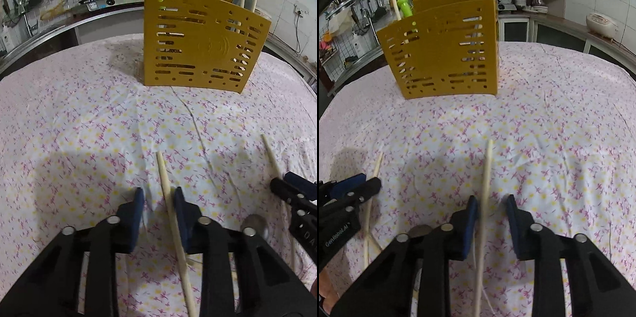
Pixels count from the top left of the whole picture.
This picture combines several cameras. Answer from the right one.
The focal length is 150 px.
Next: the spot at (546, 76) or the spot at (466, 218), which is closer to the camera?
The spot at (466, 218).

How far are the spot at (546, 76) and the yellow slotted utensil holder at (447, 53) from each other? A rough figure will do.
Approx. 6 inches.

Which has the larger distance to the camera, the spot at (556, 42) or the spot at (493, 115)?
The spot at (556, 42).

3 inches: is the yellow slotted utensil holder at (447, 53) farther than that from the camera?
Yes.

